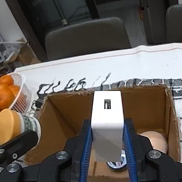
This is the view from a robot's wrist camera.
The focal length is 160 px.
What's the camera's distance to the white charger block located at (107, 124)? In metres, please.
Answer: 0.104 m
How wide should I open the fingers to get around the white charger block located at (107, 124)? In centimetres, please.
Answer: 2.2 cm
